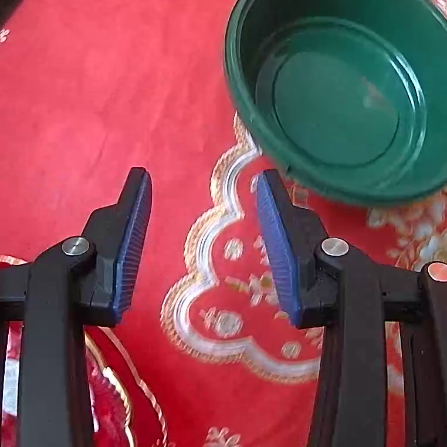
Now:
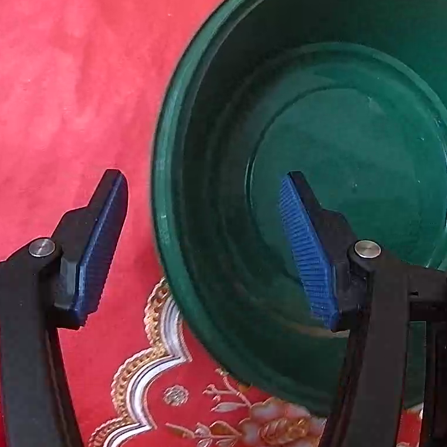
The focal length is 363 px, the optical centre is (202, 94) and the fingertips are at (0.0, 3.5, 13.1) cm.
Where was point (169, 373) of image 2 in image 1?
[229, 229]
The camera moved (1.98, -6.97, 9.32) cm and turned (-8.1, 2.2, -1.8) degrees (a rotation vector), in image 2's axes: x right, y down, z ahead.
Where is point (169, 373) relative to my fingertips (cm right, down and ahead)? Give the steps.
In image 1: (229, 229)
Lens distortion: too large to triangulate
Estimated depth ~ 12.2 cm
Right of the camera ~ -1.4 cm
Down from the camera ~ 12.1 cm
Offset = (right, down, depth) - fingertips = (-1.4, 12.1, 12.2) - (0.0, 3.5, 13.1) = (-1.4, 8.6, -0.9) cm
Between the fingers? no
